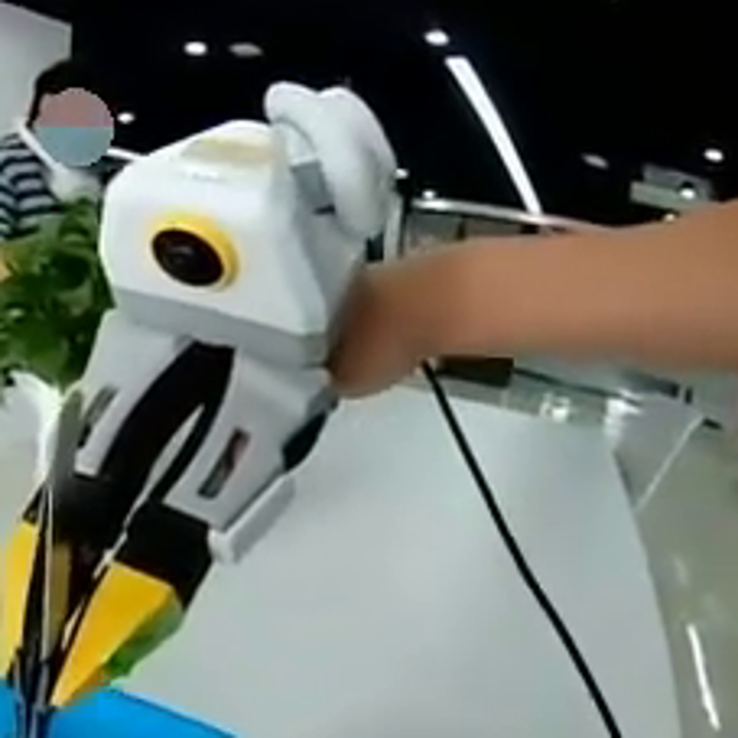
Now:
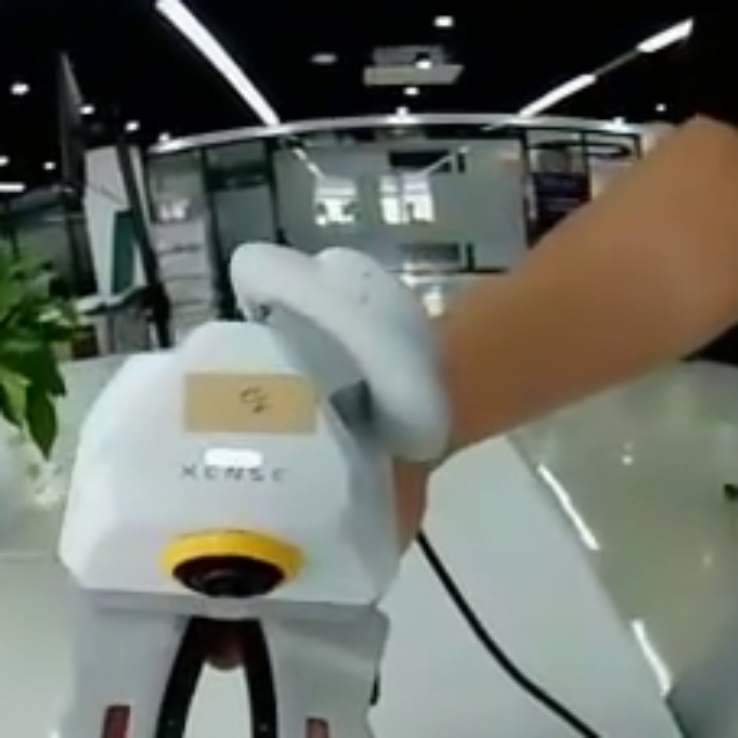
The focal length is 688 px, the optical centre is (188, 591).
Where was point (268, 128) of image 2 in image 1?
[529, 215]
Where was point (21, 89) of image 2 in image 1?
hidden
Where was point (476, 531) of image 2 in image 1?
[578, 597]
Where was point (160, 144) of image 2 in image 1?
[424, 200]
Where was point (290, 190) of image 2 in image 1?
hidden
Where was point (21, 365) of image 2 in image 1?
hidden
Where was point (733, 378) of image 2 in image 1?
out of view
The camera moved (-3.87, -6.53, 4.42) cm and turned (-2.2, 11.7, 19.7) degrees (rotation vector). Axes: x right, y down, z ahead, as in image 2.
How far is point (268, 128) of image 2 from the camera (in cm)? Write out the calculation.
Same point in image 1: (529, 215)
Lens distortion: too large to triangulate
Depth by eye ≈ 494.8 cm
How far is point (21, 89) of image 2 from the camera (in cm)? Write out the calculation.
Same point in image 1: hidden, so can't triangulate
Depth by eye ≈ 386.7 cm
